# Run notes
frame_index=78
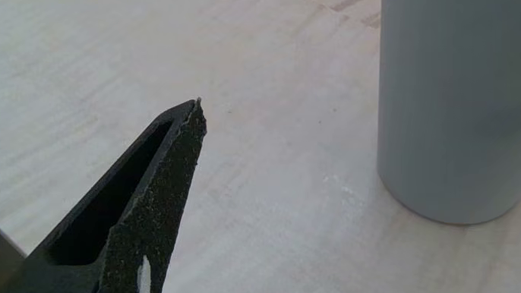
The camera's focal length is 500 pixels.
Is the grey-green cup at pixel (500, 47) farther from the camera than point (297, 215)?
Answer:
no
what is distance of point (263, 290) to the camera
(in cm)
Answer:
Approximately 17.9 centimeters.
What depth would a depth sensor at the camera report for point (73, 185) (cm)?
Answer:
22.3 centimeters from the camera.
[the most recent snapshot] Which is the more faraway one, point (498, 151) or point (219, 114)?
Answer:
I'd go with point (219, 114).
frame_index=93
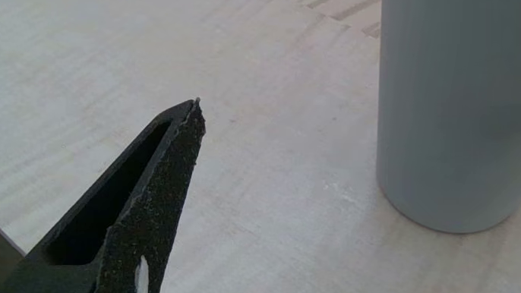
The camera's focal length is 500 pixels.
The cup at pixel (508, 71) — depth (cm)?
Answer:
It's roughly 12.7 centimeters from the lens.
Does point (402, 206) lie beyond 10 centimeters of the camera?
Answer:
yes
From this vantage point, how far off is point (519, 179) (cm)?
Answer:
The depth is 16.7 centimeters.
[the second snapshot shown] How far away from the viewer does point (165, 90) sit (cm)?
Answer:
Depth: 27.0 centimeters.
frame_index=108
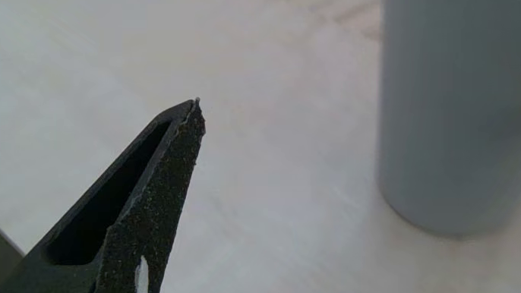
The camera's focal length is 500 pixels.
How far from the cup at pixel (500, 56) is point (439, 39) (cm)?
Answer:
Looks like 1.7 centimeters.
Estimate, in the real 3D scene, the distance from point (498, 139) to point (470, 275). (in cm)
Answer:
Estimated: 6.1 centimeters.
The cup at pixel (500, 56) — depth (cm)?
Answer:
Roughly 12.5 centimeters from the viewpoint.
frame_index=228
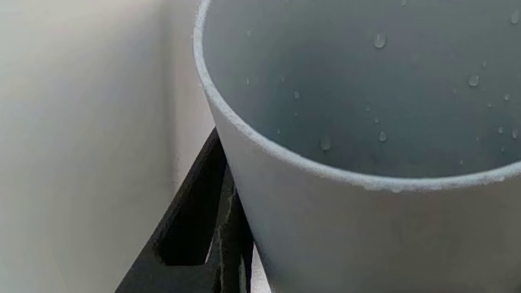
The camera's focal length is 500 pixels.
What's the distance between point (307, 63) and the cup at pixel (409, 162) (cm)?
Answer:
Straight line: 4.6 centimeters.
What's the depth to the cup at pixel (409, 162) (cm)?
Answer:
Close to 14.6 centimeters.
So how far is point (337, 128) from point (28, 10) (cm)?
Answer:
About 8.1 centimeters, straight-line.
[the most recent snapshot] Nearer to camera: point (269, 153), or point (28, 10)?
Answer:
Point (269, 153) is nearer the lens.
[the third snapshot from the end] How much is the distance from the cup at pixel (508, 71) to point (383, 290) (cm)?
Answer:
They're about 9.3 centimeters apart.
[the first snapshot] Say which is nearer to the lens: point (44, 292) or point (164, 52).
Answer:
I'd say point (44, 292).
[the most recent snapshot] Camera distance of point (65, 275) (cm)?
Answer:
The depth is 13.0 centimeters.
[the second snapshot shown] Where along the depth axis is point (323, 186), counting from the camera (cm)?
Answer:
21.6 centimeters or so.
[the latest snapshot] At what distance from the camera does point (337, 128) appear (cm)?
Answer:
14.3 centimeters, roughly.
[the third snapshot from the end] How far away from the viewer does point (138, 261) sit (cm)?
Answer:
Roughly 9.9 centimeters.
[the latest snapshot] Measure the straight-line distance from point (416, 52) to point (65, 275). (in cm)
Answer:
Approximately 10.5 centimeters.
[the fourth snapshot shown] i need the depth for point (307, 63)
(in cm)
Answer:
12.8 centimeters from the camera.
